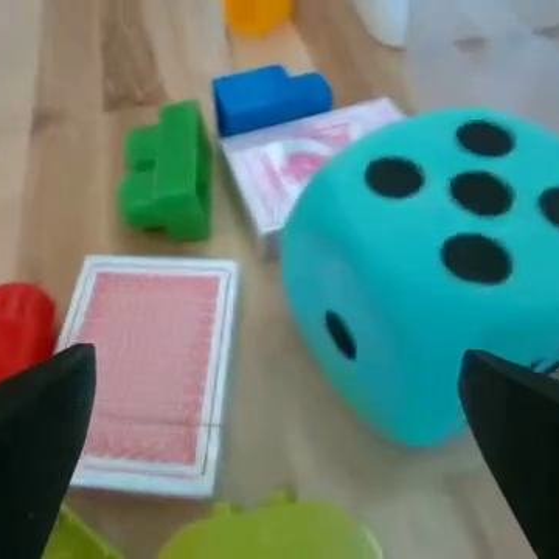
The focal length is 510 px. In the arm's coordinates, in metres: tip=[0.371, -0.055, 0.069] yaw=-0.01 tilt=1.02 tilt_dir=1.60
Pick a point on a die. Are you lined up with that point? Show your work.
Die: pixel (469, 241)
Where the gripper would land if lowered straight down: (280, 478)
Offset right in the image ≈ 0.049 m
Offset up in the image ≈ 0.032 m
Image right, in the arm's axes = (cos(yaw), sin(yaw)) = (cos(-0.01), sin(-0.01)) = (1.000, -0.010)
Image up, in the arm's axes = (-sin(yaw), cos(yaw)) = (0.010, 1.000)
Move = offset right × image right + offset up × image up = 0.049 × (1.000, -0.010) + 0.032 × (0.010, 1.000) = (0.049, 0.032) m
New position = tip + move = (0.371, -0.055) + (0.049, 0.032) = (0.420, -0.023) m
Length of the move = √(0.049² + 0.032²) = 0.059 m
Lined up (within 0.02 m)? 0.059 ≥ 0.02, so no
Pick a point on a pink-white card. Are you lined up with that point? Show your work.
Pink-white card: pixel (151, 309)
Where the gripper would land if lowered straight down: (280, 478)
Offset right in the image ≈ -0.046 m
Offset up in the image ≈ 0.058 m
Image right, in the arm's axes = (cos(yaw), sin(yaw)) = (cos(-0.01), sin(-0.01)) = (1.000, -0.010)
Image up, in the arm's axes = (-sin(yaw), cos(yaw)) = (0.010, 1.000)
Move = offset right × image right + offset up × image up = -0.046 × (1.000, -0.010) + 0.058 × (0.010, 1.000) = (-0.045, 0.058) m
New position = tip + move = (0.371, -0.055) + (-0.045, 0.058) = (0.326, 0.003) m
Length of the move = √((-0.045)² + 0.058²) = 0.073 m
Lined up (within 0.02 m)? 0.073 ≥ 0.02, so no
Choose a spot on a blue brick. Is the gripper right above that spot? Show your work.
Blue brick: pixel (266, 98)
Where the gripper would land if lowered straight down: (280, 478)
Offset right in the image ≈ 0.002 m
Offset up in the image ≈ 0.169 m
Image right, in the arm's axes = (cos(yaw), sin(yaw)) = (cos(-0.01), sin(-0.01)) = (1.000, -0.010)
Image up, in the arm's axes = (-sin(yaw), cos(yaw)) = (0.010, 1.000)
Move = offset right × image right + offset up × image up = 0.002 × (1.000, -0.010) + 0.169 × (0.010, 1.000) = (0.004, 0.169) m
New position = tip + move = (0.371, -0.055) + (0.004, 0.169) = (0.375, 0.114) m
Length of the move = √(0.004² + 0.169²) = 0.169 m
Lined up (within 0.02 m)? 0.169 ≥ 0.02, so no
